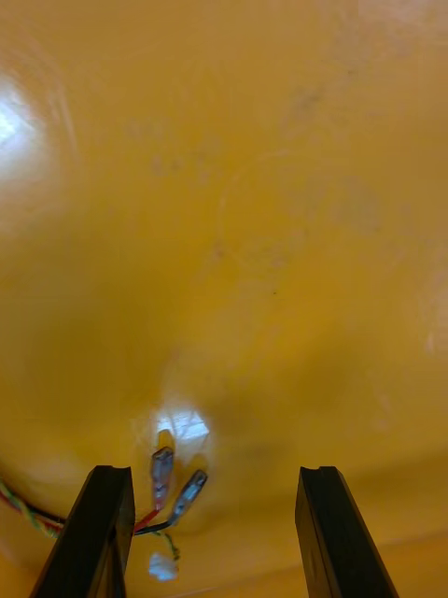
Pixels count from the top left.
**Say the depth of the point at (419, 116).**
8.4 cm

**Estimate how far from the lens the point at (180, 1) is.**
7.7 cm

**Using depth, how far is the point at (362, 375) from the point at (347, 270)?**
3.4 cm

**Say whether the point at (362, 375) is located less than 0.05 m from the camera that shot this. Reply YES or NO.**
NO

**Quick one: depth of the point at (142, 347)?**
10.9 cm

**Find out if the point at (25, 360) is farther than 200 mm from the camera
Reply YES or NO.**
NO

